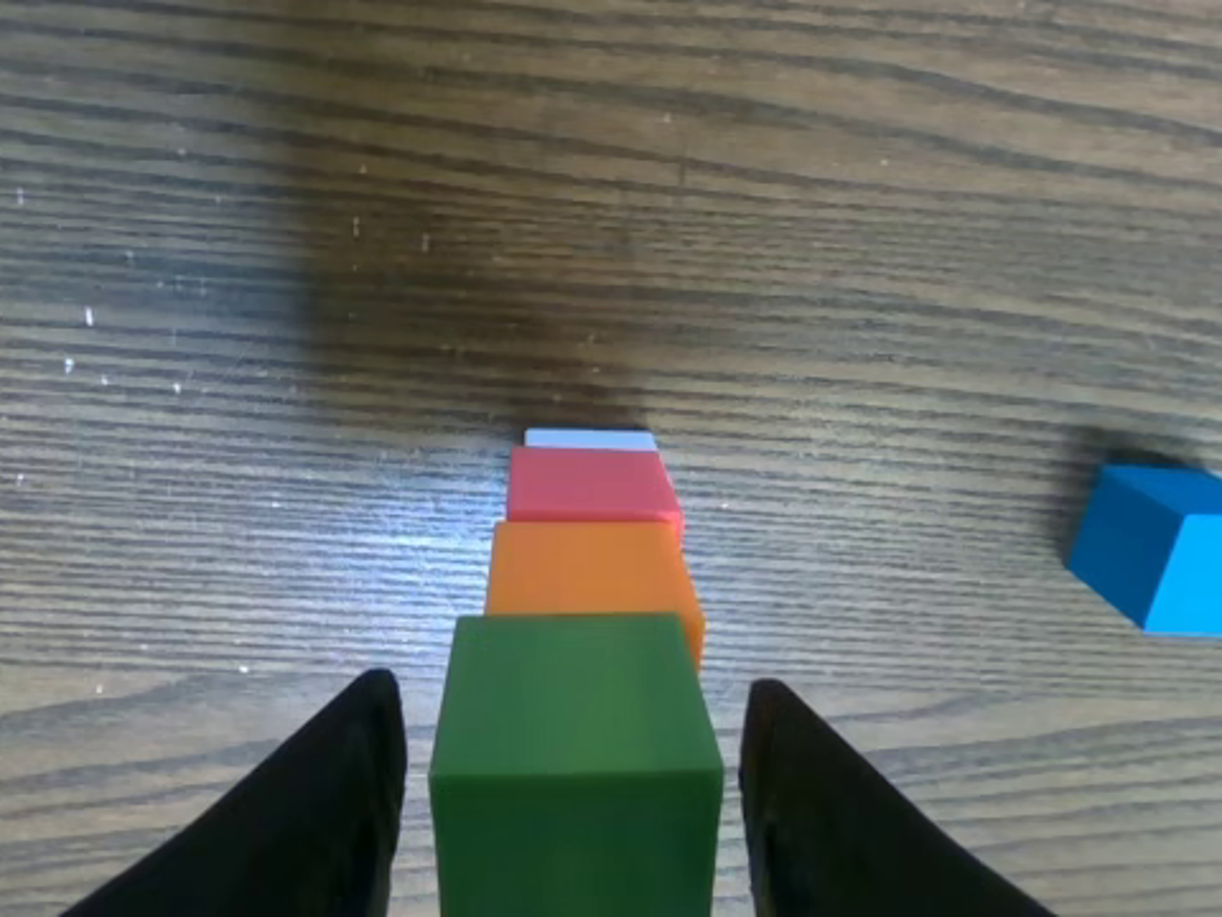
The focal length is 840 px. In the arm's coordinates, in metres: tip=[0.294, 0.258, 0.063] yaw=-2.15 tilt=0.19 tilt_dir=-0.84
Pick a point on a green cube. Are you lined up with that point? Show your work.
Green cube: pixel (574, 739)
Where the gripper would land: (571, 723)
Offset right in the image ≈ 0.000 m
Offset up in the image ≈ 0.013 m
Image right, in the arm's axes = (cos(yaw), sin(yaw)) = (cos(-2.15), sin(-2.15)) = (-0.547, -0.837)
Image up, in the arm's axes = (-sin(yaw), cos(yaw)) = (0.837, -0.547)
Move = offset right · image right + offset up · image up = 0.000 · (-0.547, -0.837) + 0.013 · (0.837, -0.547) = (0.011, -0.007) m
Goal = tip + move = (0.294, 0.258) + (0.011, -0.007) = (0.305, 0.251) m
Distance to move = √(0.011² + (-0.007)²) = 0.013 m
Lined up (within 0.02 m)? 0.013 < 0.02, so yes
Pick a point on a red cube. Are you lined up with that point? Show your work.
Red cube: pixel (589, 480)
Where the gripper would land: (571, 723)
Offset right in the image ≈ 0.004 m
Offset up in the image ≈ 0.017 m
Image right, in the arm's axes = (cos(yaw), sin(yaw)) = (cos(-2.15), sin(-2.15)) = (-0.547, -0.837)
Image up, in the arm's axes = (-sin(yaw), cos(yaw)) = (0.837, -0.547)
Move = offset right · image right + offset up · image up = 0.004 · (-0.547, -0.837) + 0.017 · (0.837, -0.547) = (0.012, -0.013) m
Goal = tip + move = (0.294, 0.258) + (0.012, -0.013) = (0.306, 0.245) m
Distance to move = √(0.012² + (-0.013)²) = 0.018 m
Lined up (within 0.02 m)? 0.018 < 0.02, so yes
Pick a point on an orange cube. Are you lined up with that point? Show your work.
Orange cube: pixel (586, 566)
Where the gripper would land: (571, 723)
Offset right in the image ≈ 0.003 m
Offset up in the image ≈ 0.016 m
Image right, in the arm's axes = (cos(yaw), sin(yaw)) = (cos(-2.15), sin(-2.15)) = (-0.547, -0.837)
Image up, in the arm's axes = (-sin(yaw), cos(yaw)) = (0.837, -0.547)
Move = offset right · image right + offset up · image up = 0.003 · (-0.547, -0.837) + 0.016 · (0.837, -0.547) = (0.012, -0.011) m
Goal = tip + move = (0.294, 0.258) + (0.012, -0.011) = (0.306, 0.247) m
Distance to move = √(0.012² + (-0.011)²) = 0.016 m
Lined up (within 0.02 m)? 0.016 < 0.02, so yes
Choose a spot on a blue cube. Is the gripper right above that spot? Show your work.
Blue cube: pixel (1182, 541)
Where the gripper would land: (571, 723)
Offset right in the image ≈ 0.117 m
Offset up in the image ≈ 0.001 m
Image right, in the arm's axes = (cos(yaw), sin(yaw)) = (cos(-2.15), sin(-2.15)) = (-0.547, -0.837)
Image up, in the arm's axes = (-sin(yaw), cos(yaw)) = (0.837, -0.547)
Move = offset right · image right + offset up · image up = 0.117 · (-0.547, -0.837) + 0.001 · (0.837, -0.547) = (-0.063, -0.098) m
Goal = tip + move = (0.294, 0.258) + (-0.063, -0.098) = (0.231, 0.160) m
Distance to move = √((-0.063)² + (-0.098)²) = 0.117 m
Lined up (within 0.02 m)? 0.117 ≥ 0.02, so no
